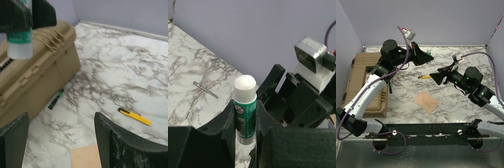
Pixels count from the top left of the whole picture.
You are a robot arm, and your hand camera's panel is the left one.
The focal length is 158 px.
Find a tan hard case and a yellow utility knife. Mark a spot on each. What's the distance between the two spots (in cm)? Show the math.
Tan hard case: pixel (13, 78), depth ≈ 44.7 cm
Yellow utility knife: pixel (134, 116), depth ≈ 46.8 cm
Difference in the image plane ≈ 37.0 cm
Depth difference = 46.8 - 44.7 = 2.1 cm
Straight-line distance = √(difference in the image plane² + depth difference²) = √(37.0² + 2.1²) = 37.1 cm
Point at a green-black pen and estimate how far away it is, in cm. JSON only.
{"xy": [55, 99], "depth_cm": 60.6}
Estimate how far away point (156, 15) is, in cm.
58.3
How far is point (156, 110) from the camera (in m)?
0.464
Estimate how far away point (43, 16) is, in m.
0.115
